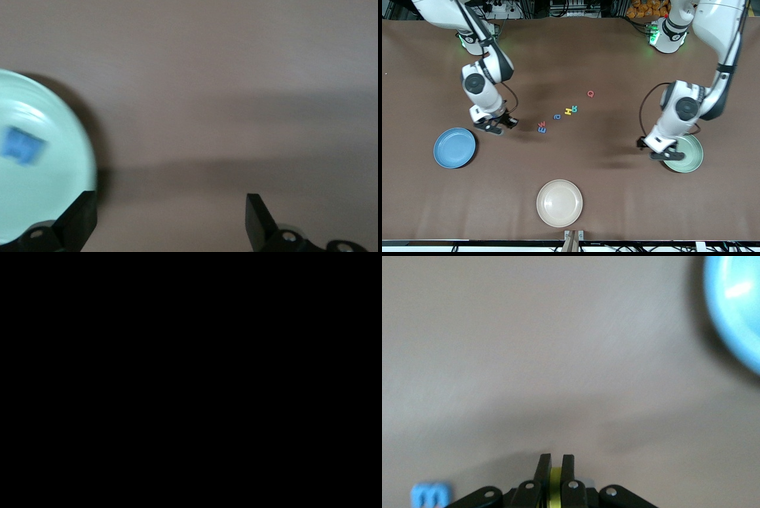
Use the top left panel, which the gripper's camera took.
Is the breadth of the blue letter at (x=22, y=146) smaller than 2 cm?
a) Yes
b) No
b) No
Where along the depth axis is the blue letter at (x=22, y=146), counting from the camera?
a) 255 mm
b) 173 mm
a) 255 mm
